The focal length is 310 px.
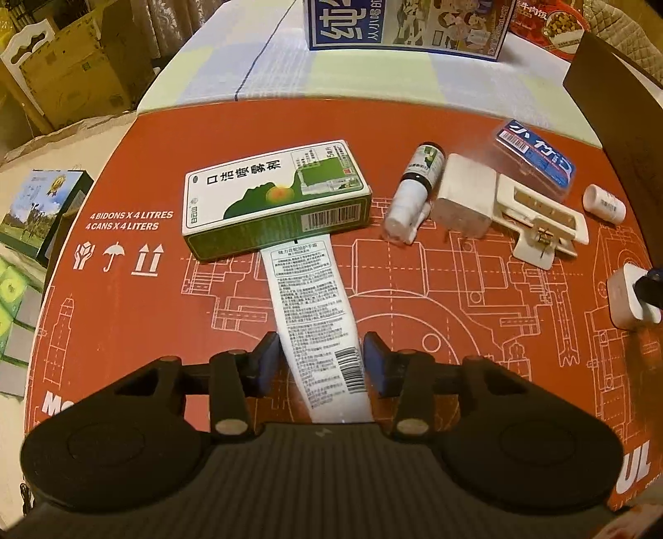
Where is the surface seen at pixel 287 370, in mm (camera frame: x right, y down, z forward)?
(-19, 56, 155)

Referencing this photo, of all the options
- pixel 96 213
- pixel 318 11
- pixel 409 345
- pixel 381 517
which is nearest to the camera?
pixel 381 517

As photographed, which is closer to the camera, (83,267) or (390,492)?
(390,492)

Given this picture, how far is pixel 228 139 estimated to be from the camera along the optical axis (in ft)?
0.823

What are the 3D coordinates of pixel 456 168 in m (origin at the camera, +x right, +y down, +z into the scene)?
(0.094, -0.067, 0.197)

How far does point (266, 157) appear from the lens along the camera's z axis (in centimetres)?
19.4

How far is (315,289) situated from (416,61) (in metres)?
0.325

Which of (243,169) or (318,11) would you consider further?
(318,11)

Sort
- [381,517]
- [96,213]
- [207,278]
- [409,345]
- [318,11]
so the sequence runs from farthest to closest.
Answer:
[318,11] → [96,213] → [207,278] → [409,345] → [381,517]

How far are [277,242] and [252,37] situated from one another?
1.174ft

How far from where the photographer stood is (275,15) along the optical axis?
0.394 metres

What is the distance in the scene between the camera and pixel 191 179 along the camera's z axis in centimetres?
18.8

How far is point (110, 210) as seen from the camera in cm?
21.8

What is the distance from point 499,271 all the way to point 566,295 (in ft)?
0.208

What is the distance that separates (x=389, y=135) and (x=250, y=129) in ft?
0.404

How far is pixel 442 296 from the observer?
18.1 cm

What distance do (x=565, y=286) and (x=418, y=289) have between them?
124 millimetres

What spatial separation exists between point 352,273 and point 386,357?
0.084m

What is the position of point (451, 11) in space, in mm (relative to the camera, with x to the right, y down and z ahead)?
(161, -315, 266)

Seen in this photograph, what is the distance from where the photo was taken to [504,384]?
0.245 feet

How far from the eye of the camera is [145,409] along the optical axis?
5.9 cm

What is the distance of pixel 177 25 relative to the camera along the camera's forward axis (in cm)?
108.6

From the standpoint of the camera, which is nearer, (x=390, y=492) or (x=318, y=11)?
(x=390, y=492)
